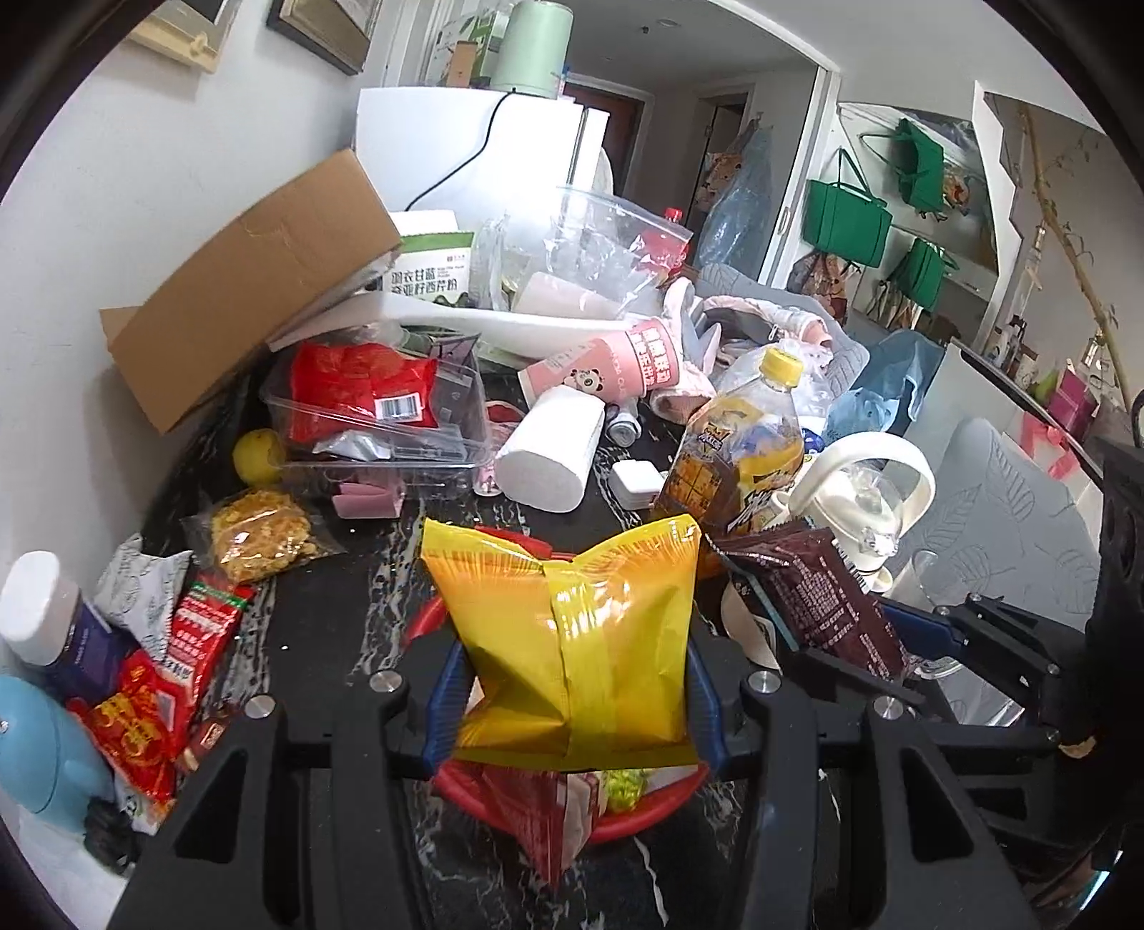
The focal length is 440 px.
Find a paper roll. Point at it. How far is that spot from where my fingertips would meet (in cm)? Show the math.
Where the fingertips would meet: at (569, 599), depth: about 13.1 cm
Paper roll: at (545, 460), depth: about 36.4 cm
Ahead = object depth - fingertip depth = 36.4 - 13.1 = 23.3 cm
Right of the fingertips: about -2.0 cm
Down from the fingertips: about -5.5 cm
Distance = sqrt(ahead^2 + right^2 + down^2) = sqrt(23.3^2 + (-2.0)^2 + (-5.5)^2) = 24.0 cm
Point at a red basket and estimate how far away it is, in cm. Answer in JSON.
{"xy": [458, 780], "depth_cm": 16.3}
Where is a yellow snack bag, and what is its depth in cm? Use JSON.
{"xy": [578, 650], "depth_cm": 8.5}
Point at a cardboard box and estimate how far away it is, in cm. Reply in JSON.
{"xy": [323, 234], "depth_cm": 22.1}
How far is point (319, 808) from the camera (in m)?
0.165
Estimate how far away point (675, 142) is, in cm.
240.5
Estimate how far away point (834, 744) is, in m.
0.061
